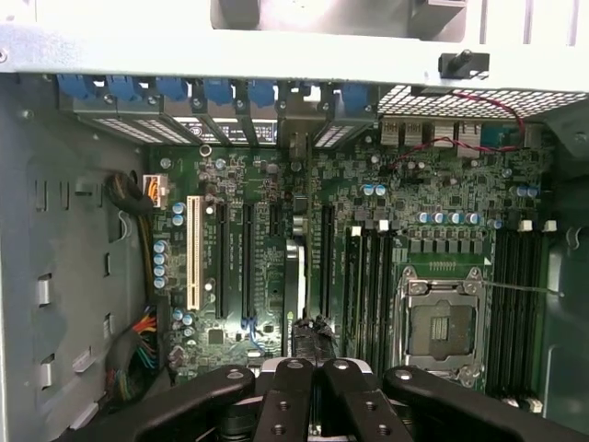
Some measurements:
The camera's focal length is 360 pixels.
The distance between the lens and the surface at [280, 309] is 291 millimetres.
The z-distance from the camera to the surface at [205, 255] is 283 millimetres.
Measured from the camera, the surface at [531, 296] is 291 millimetres away.
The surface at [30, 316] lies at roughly 154 millimetres from the camera.
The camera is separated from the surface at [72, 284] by 185 millimetres.
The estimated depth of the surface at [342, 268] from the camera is 289 millimetres.
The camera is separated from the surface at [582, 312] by 270 millimetres.
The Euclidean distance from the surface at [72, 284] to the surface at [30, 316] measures 32 millimetres.
